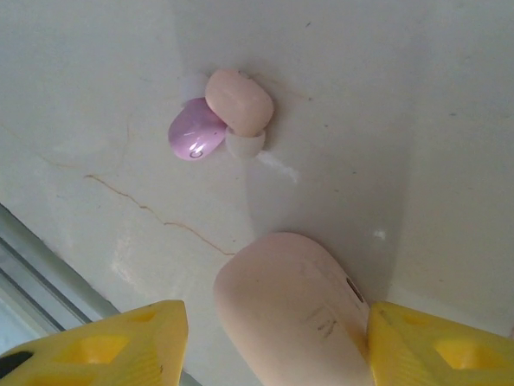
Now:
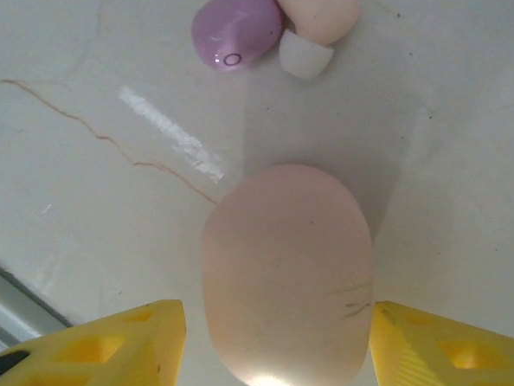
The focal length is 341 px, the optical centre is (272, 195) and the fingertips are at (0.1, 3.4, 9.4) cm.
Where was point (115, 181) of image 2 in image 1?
[156, 236]
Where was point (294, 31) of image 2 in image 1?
[230, 131]
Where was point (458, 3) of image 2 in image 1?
[351, 81]
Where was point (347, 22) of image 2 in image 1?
[263, 116]
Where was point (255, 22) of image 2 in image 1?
[204, 129]
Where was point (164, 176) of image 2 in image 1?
[185, 232]
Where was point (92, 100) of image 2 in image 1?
[134, 183]
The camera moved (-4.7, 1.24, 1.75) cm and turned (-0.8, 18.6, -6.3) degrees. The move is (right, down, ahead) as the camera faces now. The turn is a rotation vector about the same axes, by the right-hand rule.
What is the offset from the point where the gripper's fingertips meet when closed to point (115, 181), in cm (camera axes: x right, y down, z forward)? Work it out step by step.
Match in image 1: (156, 236)
Lens distortion: small
With the camera's turn undone = (156, 236) rotated by (0.8, -18.6, 6.3) degrees = (7, 216)
Shift in x = 7 - 115 = -108 px
Pixels from centre = 7 - 272 = -265 px
Depth = (focal length * move right - pixels from centre * move ahead) / shift = (341 * (-4.7) - (-265) * 1.75) / (-108) = (-1602.7 - (-463.75)) / (-108) = -1138.95 / (-108) = 10.5 cm
Right of the camera = (x - centre x) * depth / focal length = (115 - 272) * 10.5 / 341 = -4.8 cm
Down from the camera = (y - centre y) * depth / focal length = (181 - 195) * 10.5 / 341 = -0.4 cm
From the fingertips = (right, down, depth) - fingertips = (-4.8, -0.4, 10.5) - (0.1, 3.4, 9.4) = (-4.9, -3.8, 1.1) cm
Between the fingers? no
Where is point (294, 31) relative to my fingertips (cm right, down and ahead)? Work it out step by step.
Match in image 1: (230, 131)
Lens distortion: small
With the camera's turn undone = (230, 131) rotated by (0.8, -18.6, 6.3) degrees = (117, 108)
Shift in x = 117 - 294 = -177 px
Pixels from centre = 117 - 272 = -155 px
Depth = (focal length * move right - pixels from centre * move ahead) / shift = (341 * (-4.7) - (-155) * 1.75) / (-177) = (-1602.7 - (-271.25)) / (-177) = -1331.45 / (-177) = 7.5 cm
Right of the camera = (x - centre x) * depth / focal length = (294 - 272) * 7.5 / 341 = 0.5 cm
Down from the camera = (y - centre y) * depth / focal length = (31 - 195) * 7.5 / 341 = -3.6 cm
From the fingertips = (right, down, depth) - fingertips = (0.5, -3.6, 7.5) - (0.1, 3.4, 9.4) = (0.4, -7.0, -1.9) cm
Between the fingers? no
